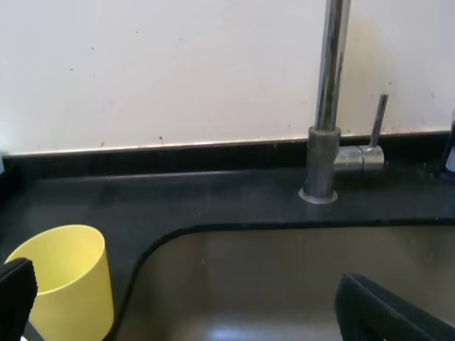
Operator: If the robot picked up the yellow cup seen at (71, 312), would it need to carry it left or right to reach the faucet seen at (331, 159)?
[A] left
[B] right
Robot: B
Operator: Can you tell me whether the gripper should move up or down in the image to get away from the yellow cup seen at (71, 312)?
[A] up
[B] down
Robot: A
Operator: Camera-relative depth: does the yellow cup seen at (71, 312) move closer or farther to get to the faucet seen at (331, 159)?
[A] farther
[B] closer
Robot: A
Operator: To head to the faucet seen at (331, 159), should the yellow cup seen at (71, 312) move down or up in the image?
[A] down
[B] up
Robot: B
